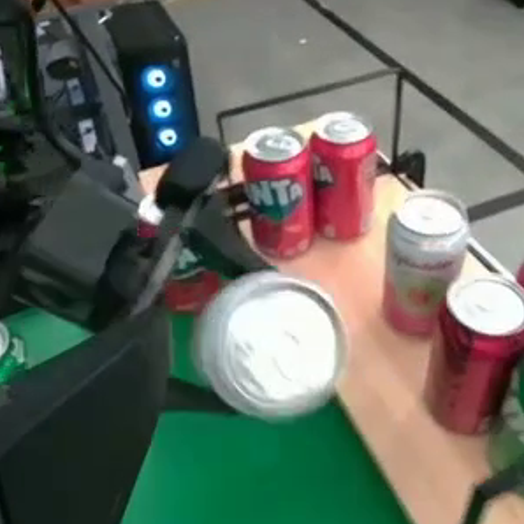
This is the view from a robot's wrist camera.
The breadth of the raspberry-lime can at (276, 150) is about 0.06 m.
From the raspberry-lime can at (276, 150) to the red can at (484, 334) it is 0.25 m.
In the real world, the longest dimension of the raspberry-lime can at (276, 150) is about 0.13 m.
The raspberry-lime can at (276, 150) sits 0.51 m from the camera.
